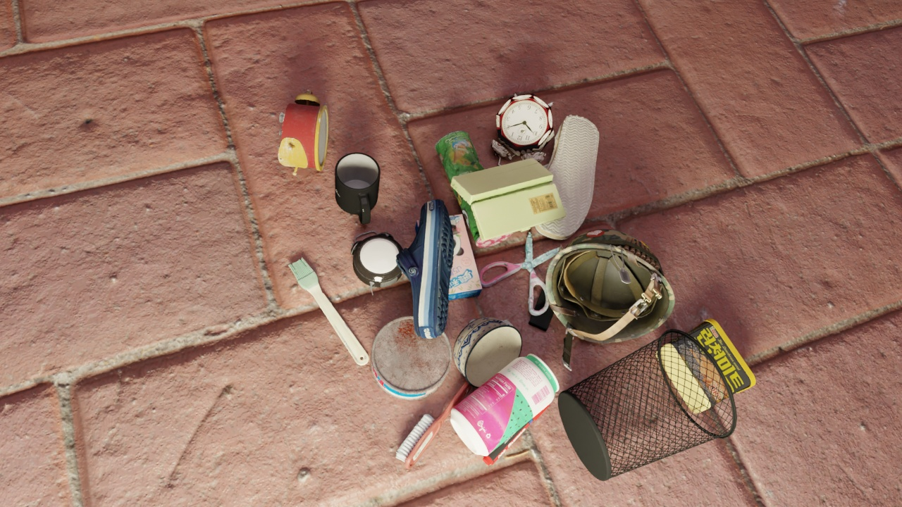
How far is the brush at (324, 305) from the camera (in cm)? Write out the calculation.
Opposite edges: (294, 261), (368, 362)
Physical span across the line of sight ~ 21.0 cm
Span in the image = sqrt((368 - 294)**2 + (362 - 261)**2) = 125 px
Focal length ~ 650 px
Depth = focal length * physical span / span in the image = 650 * 21.0 / 125 = 109.2 cm
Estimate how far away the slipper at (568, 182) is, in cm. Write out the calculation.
Opposite edges: (580, 116), (558, 240)
Physical span across the line of sight ~ 24.3 cm
Span in the image = sqrt((580 - 558)**2 + (240 - 116)**2) = 126 px
Depth = focal length * physical span / span in the image = 650 * 24.3 / 126 = 125.4 cm
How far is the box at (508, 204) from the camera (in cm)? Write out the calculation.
Opposite edges: (462, 199), (553, 176)
Physical span across the line of sight ~ 16.6 cm
Span in the image = sqrt((553 - 462)**2 + (199 - 176)**2) = 94 px
Depth = focal length * physical span / span in the image = 650 * 16.6 / 94 = 114.8 cm
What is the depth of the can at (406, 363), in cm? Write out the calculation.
Opposite edges: (410, 316), (410, 399)
Physical span across the line of sight ~ 13.6 cm
Span in the image = 399 - 316 = 83 px
Depth = focal length * physical span / span in the image = 650 * 13.6 / 83 = 106.5 cm
